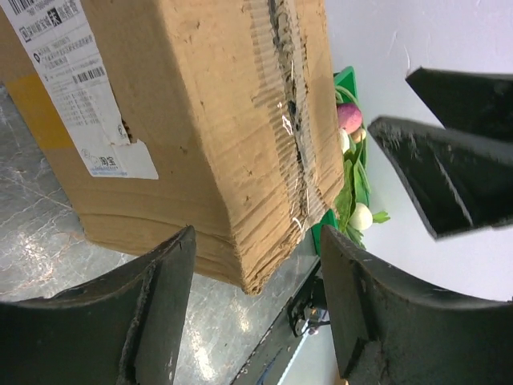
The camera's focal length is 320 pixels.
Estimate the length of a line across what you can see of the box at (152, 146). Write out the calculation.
True size ≈ 23.1 cm
Edge pixels: (40, 146), (339, 146)
Size in pixels = 339 − 40 = 299 px
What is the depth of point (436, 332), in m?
0.052
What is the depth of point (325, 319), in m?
0.720
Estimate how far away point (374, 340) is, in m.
0.079
